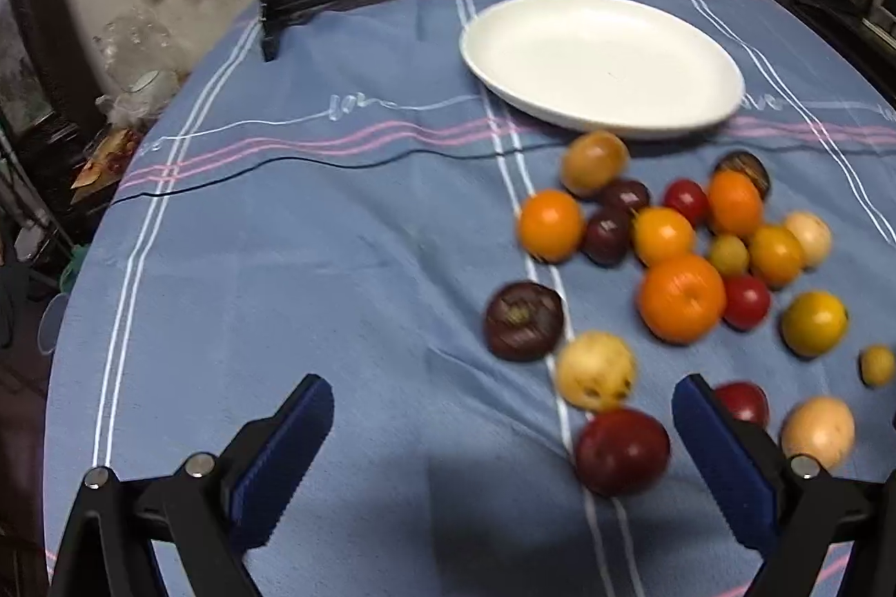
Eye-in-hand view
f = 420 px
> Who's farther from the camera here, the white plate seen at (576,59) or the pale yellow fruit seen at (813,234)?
the white plate
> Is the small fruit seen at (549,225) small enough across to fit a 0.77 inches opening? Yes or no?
no
